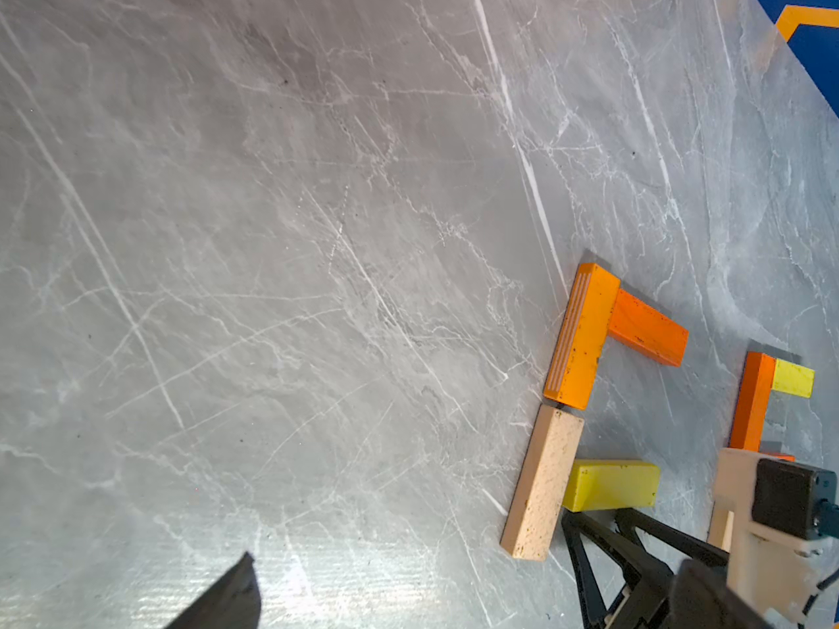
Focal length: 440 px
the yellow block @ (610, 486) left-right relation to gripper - right
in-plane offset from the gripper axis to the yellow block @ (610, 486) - right by 100 mm / down by 142 mm
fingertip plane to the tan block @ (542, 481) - 145 mm
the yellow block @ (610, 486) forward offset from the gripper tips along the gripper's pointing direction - 172 mm
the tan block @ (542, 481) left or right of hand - right
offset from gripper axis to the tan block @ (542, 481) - right by 45 mm / down by 111 mm
